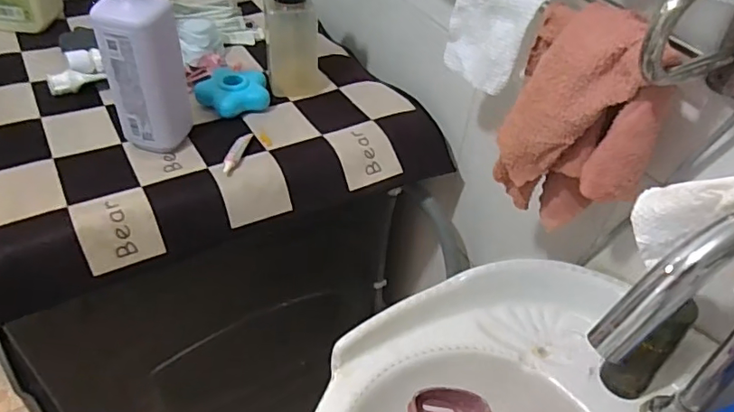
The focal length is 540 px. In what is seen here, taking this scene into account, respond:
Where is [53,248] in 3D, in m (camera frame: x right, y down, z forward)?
(-0.345, 0.047, 0.590)

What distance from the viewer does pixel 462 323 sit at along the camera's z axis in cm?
60.1

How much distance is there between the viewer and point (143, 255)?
2.036 feet

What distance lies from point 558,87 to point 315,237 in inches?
23.54

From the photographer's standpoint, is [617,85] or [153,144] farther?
[153,144]

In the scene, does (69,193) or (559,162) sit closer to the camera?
(559,162)

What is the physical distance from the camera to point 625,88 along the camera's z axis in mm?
424

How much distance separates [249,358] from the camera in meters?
0.988

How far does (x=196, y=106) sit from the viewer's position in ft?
2.420

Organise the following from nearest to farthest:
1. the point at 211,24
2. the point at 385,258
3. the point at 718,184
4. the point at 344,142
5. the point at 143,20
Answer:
the point at 718,184 → the point at 143,20 → the point at 344,142 → the point at 211,24 → the point at 385,258

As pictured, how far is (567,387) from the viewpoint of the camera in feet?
1.850

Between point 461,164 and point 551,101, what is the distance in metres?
0.366

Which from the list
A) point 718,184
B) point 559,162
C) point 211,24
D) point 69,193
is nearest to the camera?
point 718,184

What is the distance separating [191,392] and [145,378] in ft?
0.462

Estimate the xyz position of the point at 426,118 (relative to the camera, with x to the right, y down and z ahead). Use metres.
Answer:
(0.087, -0.128, 0.785)

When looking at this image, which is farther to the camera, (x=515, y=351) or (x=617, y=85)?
(x=515, y=351)

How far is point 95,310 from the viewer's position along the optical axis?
699mm

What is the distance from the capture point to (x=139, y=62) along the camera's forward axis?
587 mm

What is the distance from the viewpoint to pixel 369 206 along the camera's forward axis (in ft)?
3.190

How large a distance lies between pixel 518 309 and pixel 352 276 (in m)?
0.450

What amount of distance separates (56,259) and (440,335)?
0.440 m

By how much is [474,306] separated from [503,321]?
0.044 metres

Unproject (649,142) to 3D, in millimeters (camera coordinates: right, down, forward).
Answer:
(229, -52, 433)
